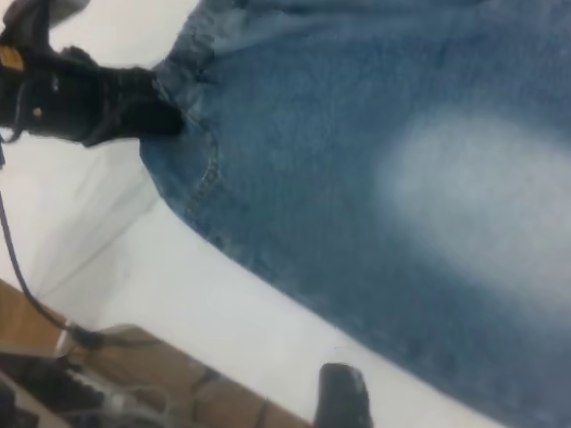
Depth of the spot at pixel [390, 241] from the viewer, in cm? 43.2 cm
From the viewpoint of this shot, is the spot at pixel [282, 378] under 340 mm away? No
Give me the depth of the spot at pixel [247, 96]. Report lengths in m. 0.536 m
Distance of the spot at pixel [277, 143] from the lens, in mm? 505 mm
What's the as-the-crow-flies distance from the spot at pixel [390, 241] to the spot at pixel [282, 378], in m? 0.118 m
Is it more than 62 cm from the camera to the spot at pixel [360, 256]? No
